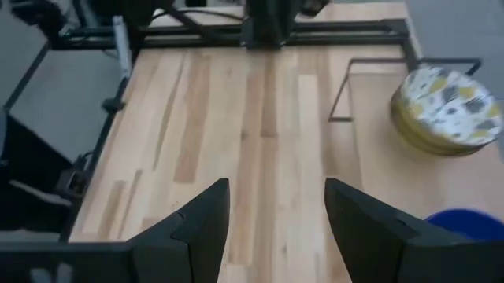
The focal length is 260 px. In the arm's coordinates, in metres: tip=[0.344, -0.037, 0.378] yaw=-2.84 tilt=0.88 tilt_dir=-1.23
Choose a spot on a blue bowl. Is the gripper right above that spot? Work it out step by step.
Blue bowl: at (471, 223)
Where the gripper would land: (267, 263)
Offset right in the image ≈ 0.219 m
Offset up in the image ≈ 0.024 m
Image right, in the arm's axes = (cos(yaw), sin(yaw)) = (cos(-2.84), sin(-2.84)) = (-0.955, -0.297)
Image up, in the arm's axes = (-sin(yaw), cos(yaw)) = (0.297, -0.955)
Move = offset right × image right + offset up × image up = 0.219 × (-0.955, -0.297) + 0.024 × (0.297, -0.955) = (-0.202, -0.088) m
New position = tip + move = (0.344, -0.037) + (-0.202, -0.088) = (0.142, -0.125) m
Distance to move = √((-0.202)² + (-0.088)²) = 0.220 m
Lined up (within 0.02 m)? 0.220 ≥ 0.02, so no
